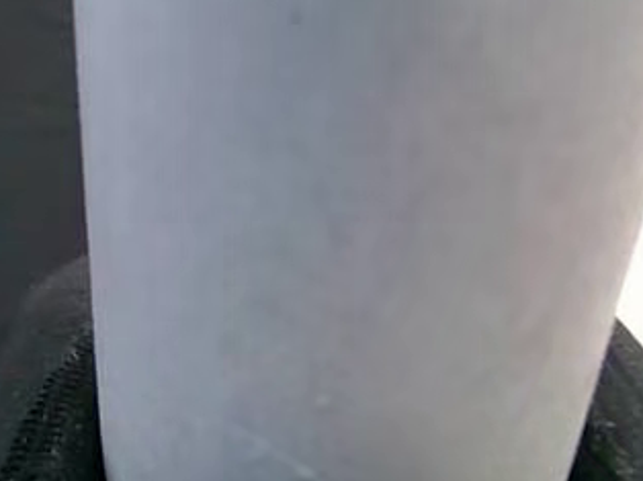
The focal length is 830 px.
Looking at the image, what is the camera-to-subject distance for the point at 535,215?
2.07 inches

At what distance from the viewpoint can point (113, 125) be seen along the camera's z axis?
0.174ft

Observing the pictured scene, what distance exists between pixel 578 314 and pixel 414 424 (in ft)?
0.043

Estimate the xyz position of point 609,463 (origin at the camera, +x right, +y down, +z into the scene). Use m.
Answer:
(0.021, 0.016, 0.065)

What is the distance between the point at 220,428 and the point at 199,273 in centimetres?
1.1

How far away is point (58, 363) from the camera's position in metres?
0.067

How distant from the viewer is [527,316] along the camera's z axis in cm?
5.5

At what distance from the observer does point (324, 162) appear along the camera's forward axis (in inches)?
1.96

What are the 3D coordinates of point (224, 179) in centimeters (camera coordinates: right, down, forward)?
(-0.6, -0.4, 5.1)

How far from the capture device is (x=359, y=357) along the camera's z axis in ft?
0.174

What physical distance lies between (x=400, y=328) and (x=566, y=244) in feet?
0.039

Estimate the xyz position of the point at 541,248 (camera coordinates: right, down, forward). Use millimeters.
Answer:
(13, 0, 53)

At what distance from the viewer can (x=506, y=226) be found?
52 mm

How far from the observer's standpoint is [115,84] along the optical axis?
0.052 m

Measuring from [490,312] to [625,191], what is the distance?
0.012 meters

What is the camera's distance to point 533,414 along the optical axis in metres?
0.058
